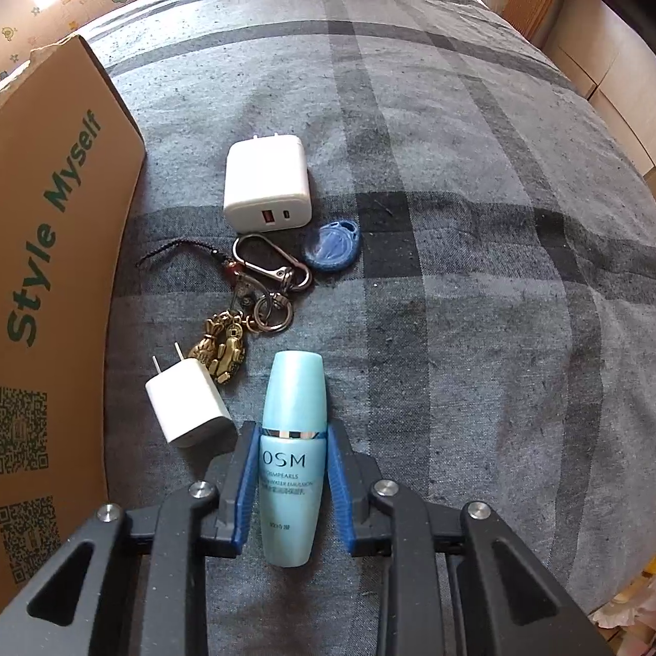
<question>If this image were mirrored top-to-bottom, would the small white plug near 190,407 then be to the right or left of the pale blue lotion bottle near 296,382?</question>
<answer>left</answer>
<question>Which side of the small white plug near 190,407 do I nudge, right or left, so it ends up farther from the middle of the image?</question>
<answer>right</answer>
